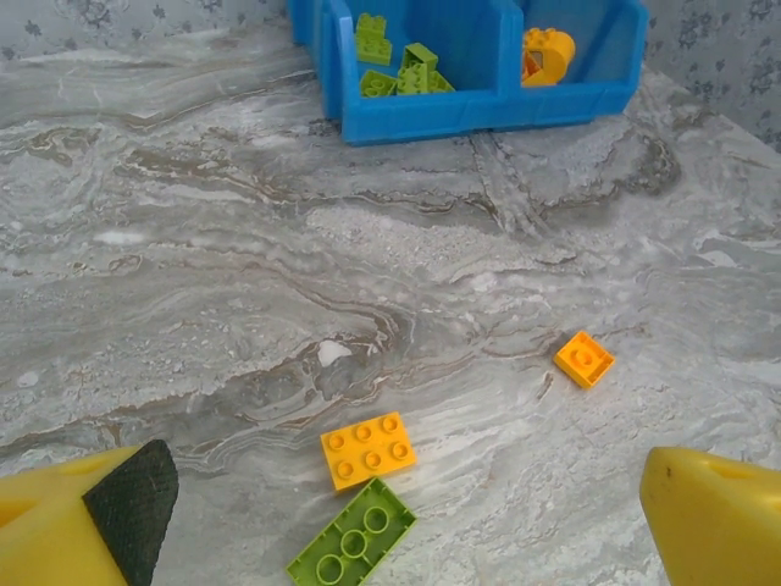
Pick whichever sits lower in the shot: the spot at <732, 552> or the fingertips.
The spot at <732, 552> is lower in the shot.

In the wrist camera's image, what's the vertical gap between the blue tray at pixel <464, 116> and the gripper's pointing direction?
Jog 3.0 cm up.

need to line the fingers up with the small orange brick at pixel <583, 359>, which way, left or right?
I'm going with right.

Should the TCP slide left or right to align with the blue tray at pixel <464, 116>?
I'd say right.

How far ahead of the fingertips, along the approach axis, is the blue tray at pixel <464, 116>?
39.1 cm along the approach axis.

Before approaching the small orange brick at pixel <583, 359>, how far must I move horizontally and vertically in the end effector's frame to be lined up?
You'd move 12.9 cm right and 11.7 cm down.

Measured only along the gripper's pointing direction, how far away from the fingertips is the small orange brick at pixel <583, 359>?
The small orange brick at pixel <583, 359>: 21.9 cm.

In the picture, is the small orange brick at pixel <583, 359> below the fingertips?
No.

